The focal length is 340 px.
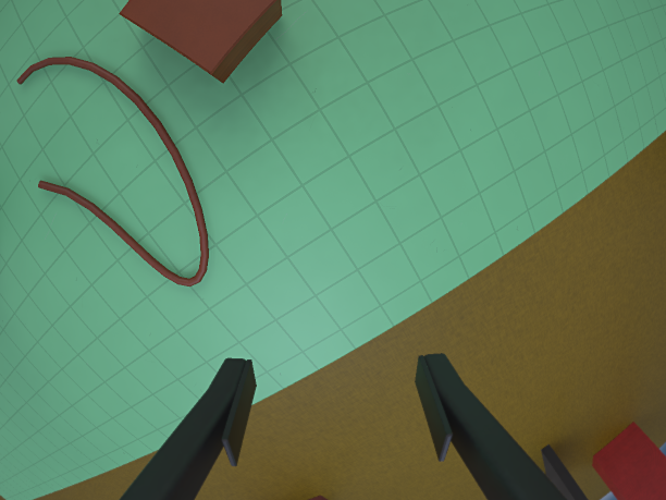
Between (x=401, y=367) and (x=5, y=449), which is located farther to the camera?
(x=401, y=367)

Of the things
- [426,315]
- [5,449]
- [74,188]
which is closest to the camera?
[74,188]

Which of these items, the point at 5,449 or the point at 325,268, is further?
the point at 5,449

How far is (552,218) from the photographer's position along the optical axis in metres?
0.233

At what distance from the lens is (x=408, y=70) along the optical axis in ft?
0.617

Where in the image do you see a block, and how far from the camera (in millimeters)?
(206, 16), 137 millimeters

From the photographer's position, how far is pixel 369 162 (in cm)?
20.5

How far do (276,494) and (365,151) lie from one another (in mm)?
1570

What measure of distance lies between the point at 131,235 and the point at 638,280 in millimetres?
1784

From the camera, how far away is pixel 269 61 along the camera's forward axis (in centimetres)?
17.8

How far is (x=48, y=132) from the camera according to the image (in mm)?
168

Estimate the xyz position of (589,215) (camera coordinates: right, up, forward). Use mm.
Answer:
(903, 136, 967)

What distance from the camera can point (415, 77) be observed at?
0.190m

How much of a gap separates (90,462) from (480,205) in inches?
18.51

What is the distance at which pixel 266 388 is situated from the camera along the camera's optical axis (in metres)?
0.251

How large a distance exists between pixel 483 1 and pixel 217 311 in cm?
28.4

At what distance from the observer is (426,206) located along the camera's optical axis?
218 millimetres

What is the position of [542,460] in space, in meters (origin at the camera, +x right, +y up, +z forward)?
(1.239, -1.222, 1.475)
